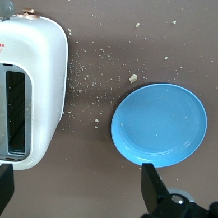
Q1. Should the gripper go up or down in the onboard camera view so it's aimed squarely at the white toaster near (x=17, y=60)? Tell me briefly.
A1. Up, toward the white toaster near (x=17, y=60).

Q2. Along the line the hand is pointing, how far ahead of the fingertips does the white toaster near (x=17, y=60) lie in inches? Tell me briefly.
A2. 4.5 inches along the approach axis.

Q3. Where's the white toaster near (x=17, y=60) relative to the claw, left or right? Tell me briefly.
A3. Easy: left.

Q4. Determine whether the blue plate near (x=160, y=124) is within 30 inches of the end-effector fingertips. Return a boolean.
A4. true

